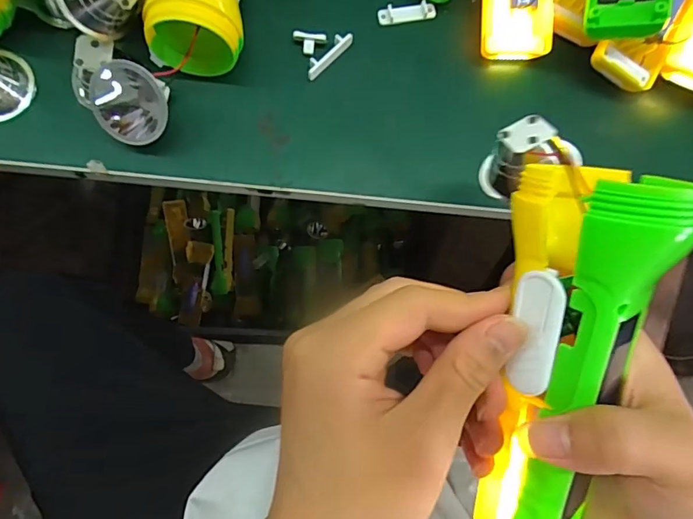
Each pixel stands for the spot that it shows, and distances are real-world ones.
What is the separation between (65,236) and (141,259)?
191 millimetres

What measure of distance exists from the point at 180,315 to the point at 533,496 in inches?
33.99

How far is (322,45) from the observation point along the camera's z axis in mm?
292

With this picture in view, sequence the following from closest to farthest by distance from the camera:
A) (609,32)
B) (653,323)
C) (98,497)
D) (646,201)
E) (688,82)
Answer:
(646,201), (609,32), (688,82), (98,497), (653,323)

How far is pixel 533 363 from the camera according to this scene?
17.3 cm

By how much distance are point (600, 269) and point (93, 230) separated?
110.3 centimetres

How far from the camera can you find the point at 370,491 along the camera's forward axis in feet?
0.503

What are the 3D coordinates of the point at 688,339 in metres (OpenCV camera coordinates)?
(0.905, 0.212, 1.233)

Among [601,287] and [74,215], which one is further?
[74,215]

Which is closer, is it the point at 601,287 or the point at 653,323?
the point at 601,287

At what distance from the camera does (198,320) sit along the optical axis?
0.944m

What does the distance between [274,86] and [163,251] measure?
29.96 inches

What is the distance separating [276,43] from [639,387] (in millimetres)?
264

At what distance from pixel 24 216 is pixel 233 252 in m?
0.471

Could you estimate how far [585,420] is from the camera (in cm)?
15.6

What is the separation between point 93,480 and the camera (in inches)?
16.07

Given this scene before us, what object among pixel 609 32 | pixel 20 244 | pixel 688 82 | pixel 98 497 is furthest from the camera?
pixel 20 244

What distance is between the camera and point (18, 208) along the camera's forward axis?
1.004 metres

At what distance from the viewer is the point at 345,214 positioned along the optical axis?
0.998 metres

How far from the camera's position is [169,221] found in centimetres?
94.8

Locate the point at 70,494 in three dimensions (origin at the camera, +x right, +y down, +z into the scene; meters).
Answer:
(-0.233, 0.199, 0.394)

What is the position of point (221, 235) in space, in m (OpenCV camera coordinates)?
(-0.252, -0.049, 0.940)

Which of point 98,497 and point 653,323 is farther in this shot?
point 653,323
